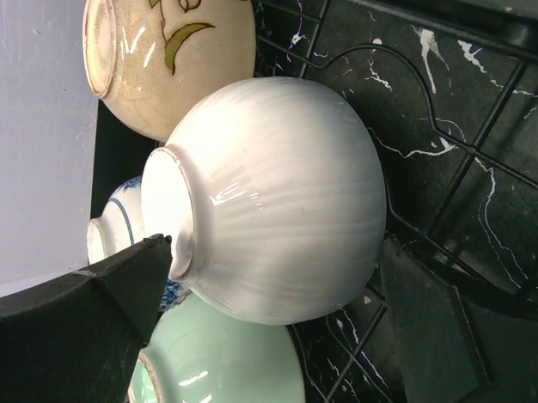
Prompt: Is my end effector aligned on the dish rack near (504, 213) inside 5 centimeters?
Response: no

